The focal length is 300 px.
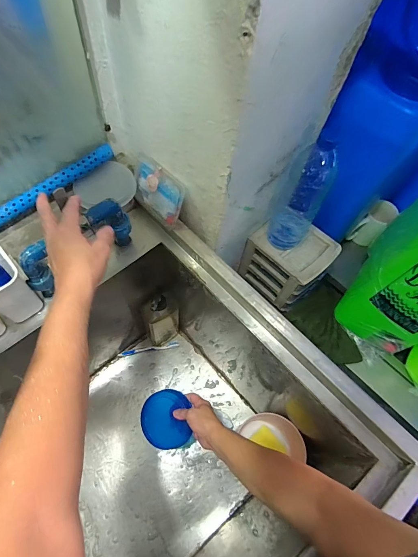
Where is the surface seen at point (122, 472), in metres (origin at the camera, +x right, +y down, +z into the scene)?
(-0.228, 0.512, 0.717)

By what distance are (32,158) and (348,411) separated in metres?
0.64

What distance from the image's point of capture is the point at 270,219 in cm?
68.3

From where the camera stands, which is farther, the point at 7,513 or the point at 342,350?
the point at 342,350

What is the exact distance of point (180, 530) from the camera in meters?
0.66

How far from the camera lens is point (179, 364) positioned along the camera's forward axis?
2.858 ft

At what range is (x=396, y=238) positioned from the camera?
0.61 metres

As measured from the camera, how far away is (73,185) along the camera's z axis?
1.817 ft

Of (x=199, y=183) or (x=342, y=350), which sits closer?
(x=199, y=183)

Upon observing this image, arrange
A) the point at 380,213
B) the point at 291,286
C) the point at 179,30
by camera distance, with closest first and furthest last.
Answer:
1. the point at 179,30
2. the point at 291,286
3. the point at 380,213

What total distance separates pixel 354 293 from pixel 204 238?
0.36 m

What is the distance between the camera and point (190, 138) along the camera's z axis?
46.3 centimetres

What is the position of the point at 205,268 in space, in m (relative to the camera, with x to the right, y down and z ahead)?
(-0.008, -0.014, 0.575)

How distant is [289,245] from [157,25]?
1.499ft

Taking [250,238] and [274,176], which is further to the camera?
[250,238]

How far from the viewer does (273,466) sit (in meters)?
0.40

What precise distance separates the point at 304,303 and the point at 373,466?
0.42 m

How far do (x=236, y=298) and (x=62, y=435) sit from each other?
36.5 cm

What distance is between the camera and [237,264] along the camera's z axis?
0.81 m

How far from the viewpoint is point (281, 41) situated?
1.153 ft

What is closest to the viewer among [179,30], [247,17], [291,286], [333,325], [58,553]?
[58,553]

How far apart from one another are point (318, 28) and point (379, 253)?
41.0 cm

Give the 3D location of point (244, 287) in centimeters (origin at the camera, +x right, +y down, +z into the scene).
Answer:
(5.9, 2.0, 52.8)
